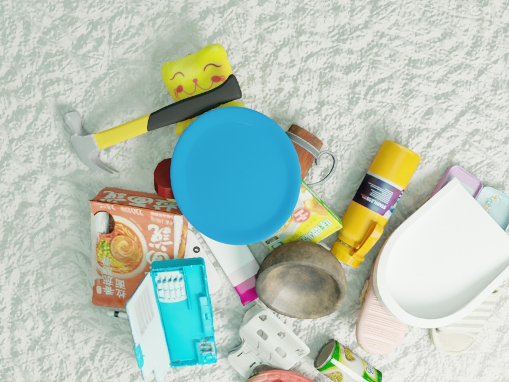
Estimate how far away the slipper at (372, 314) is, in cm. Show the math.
Opposite edges: (377, 260), (358, 343)
Real size across the line of sight ≈ 16.0 cm
Size in pixels = √((377 - 358)² + (343 - 260)²) = 85 px
Focal length ≈ 540 px
Distance from the camera = focal length · real size / size in pixels = 540 · 16.0 / 85 = 101.6 cm
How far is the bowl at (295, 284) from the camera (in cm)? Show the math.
Opposite edges: (255, 280), (346, 280)
Real size across the line of sight ≈ 16.3 cm
Size in pixels = 346 - 255 = 91 px
Distance from the camera = focal length · real size / size in pixels = 540 · 16.3 / 91 = 96.7 cm
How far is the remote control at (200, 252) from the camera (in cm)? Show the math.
Opposite edges: (187, 236), (219, 289)
Real size across the line of sight ≈ 11.7 cm
Size in pixels = √((219 - 187)² + (289 - 236)²) = 62 px
Distance from the camera = focal length · real size / size in pixels = 540 · 11.7 / 62 = 101.9 cm
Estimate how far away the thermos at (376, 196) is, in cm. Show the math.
Opposite edges: (404, 146), (343, 263)
Real size across the line of sight ≈ 23.9 cm
Size in pixels = √((404 - 343)² + (263 - 146)²) = 132 px
Distance from the camera = focal length · real size / size in pixels = 540 · 23.9 / 132 = 97.8 cm
